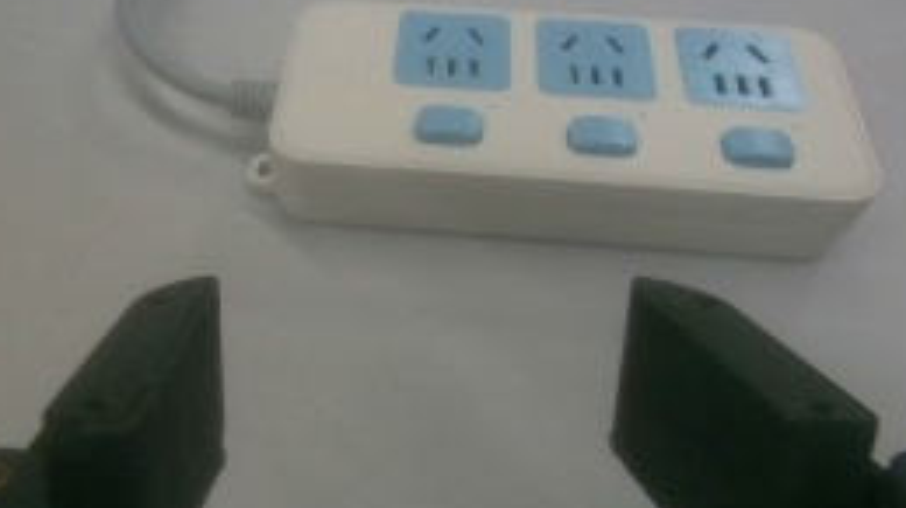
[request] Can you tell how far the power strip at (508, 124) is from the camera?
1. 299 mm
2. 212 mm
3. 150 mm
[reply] 2. 212 mm
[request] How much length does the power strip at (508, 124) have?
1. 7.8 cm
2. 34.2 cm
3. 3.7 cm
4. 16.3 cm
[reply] 4. 16.3 cm
